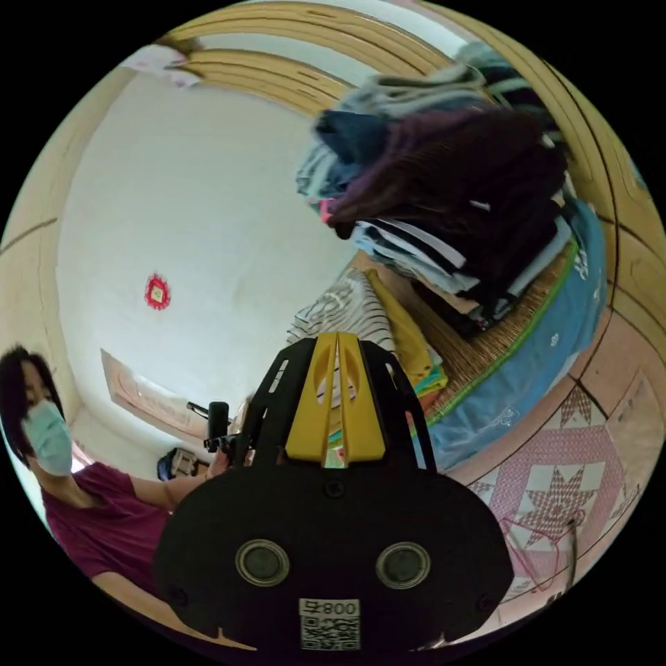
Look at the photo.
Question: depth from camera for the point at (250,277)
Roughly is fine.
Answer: 124 centimeters

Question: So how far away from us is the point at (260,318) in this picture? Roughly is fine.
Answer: 142 centimeters

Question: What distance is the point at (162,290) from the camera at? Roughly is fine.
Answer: 113 centimeters

